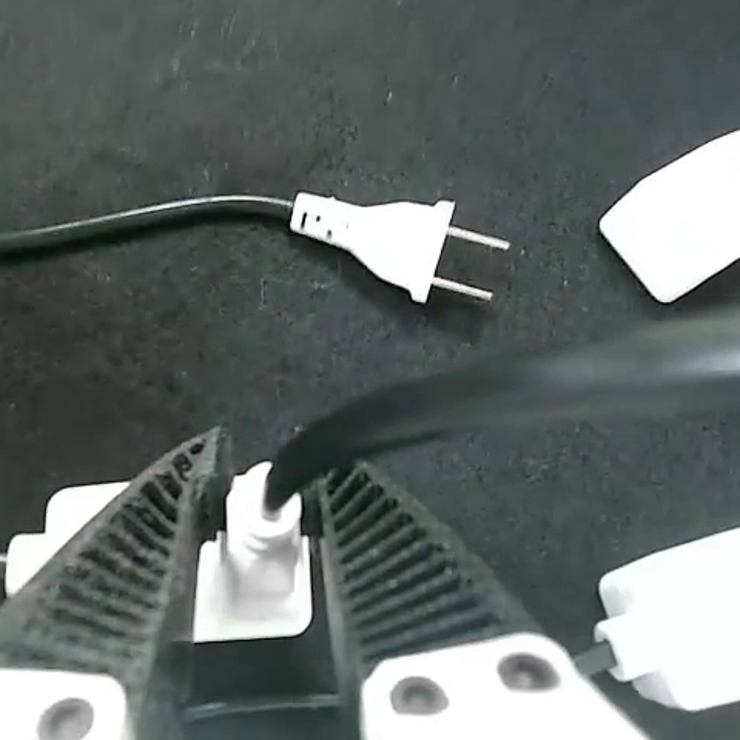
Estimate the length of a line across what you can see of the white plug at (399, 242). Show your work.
Physical span ≈ 1.9 cm
Edge pixels: (397, 284), (401, 203)
Span in pixels = √((401 − 397)² + (284 − 203)²) = 81 px
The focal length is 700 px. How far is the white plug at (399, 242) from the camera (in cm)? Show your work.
Depth = focal length × physical span ÷ span in pixels = 700 × 1.9 ÷ 81 = 16.4 cm
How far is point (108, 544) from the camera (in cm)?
9.8
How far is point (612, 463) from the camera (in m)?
0.169
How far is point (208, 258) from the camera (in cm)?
17.0
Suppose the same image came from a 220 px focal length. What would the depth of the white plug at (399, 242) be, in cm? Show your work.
Depth = focal length × physical span ÷ span in pixels = 220 × 1.9 ÷ 81 = 5.2 cm
